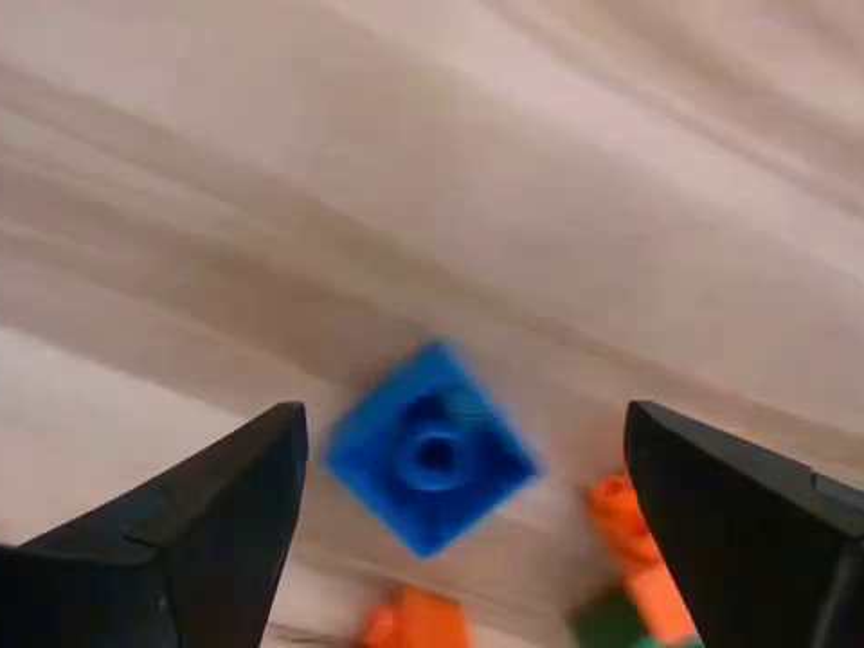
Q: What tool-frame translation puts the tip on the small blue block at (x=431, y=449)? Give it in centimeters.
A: left by 0.7 cm; down by 2.0 cm; forward by 2.4 cm
